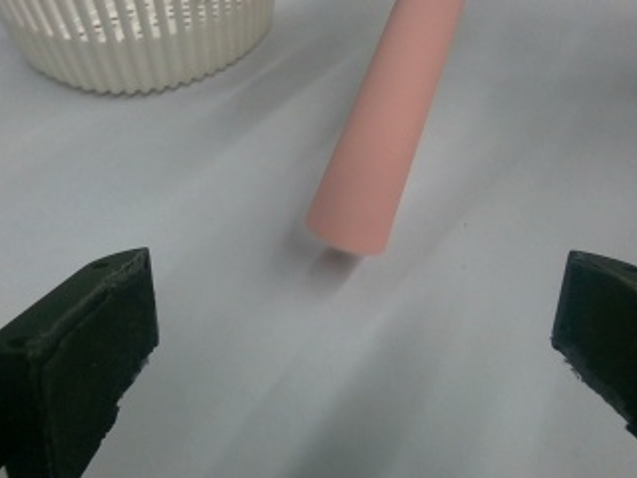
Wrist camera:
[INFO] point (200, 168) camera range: 7.8 inches
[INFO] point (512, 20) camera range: 12.0 inches
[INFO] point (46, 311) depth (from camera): 2.5 inches
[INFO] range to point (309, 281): 6.7 inches
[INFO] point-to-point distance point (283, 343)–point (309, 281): 1.1 inches
